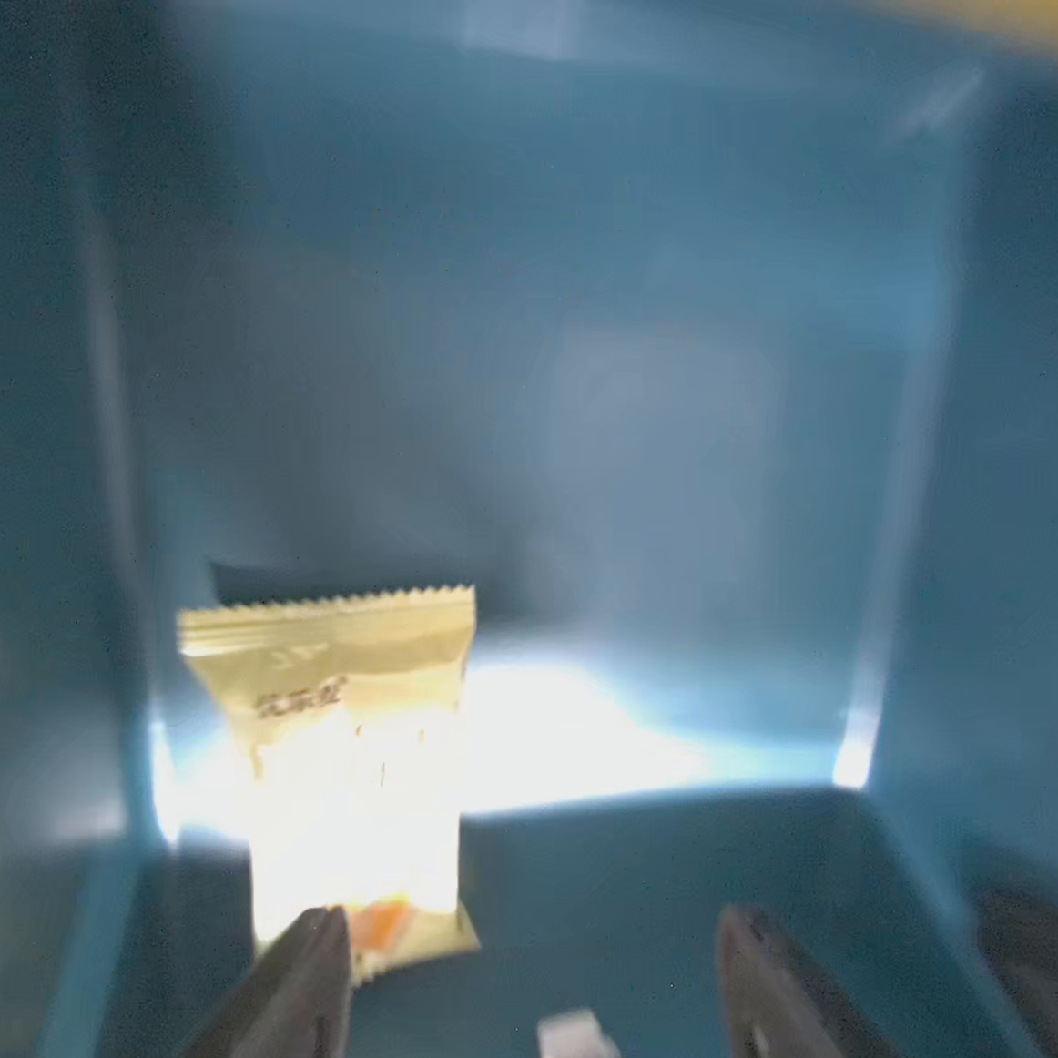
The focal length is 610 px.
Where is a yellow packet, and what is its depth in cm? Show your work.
Pixel: (329, 676)
Endpoints: (325, 600), (360, 980)
Size in the image = √((360 − 325)² + (980 − 600)²) = 382 px
Actual size ≈ 8.9 cm
Depth = focal length × actual size / size in the image = 610 × 8.9 / 382 = 14.2 cm
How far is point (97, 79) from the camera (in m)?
0.112
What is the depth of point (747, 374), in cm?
15.2
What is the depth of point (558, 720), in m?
0.159
